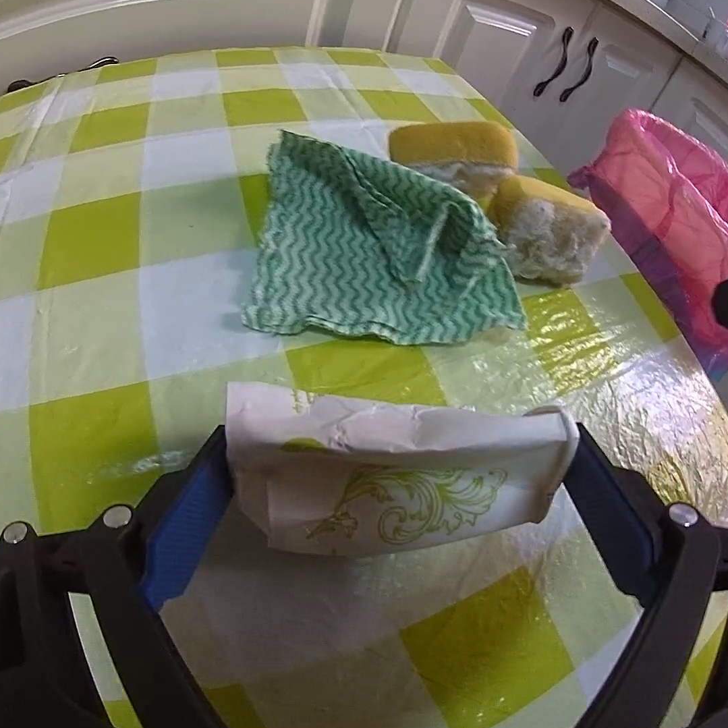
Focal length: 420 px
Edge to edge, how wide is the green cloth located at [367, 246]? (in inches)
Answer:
3.0 inches
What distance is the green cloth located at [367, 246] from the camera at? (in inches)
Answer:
7.6 inches
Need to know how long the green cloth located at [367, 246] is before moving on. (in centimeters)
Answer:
11.5 centimeters
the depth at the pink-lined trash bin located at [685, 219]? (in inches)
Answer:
9.3 inches
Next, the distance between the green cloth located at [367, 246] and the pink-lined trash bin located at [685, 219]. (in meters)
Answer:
0.222 meters
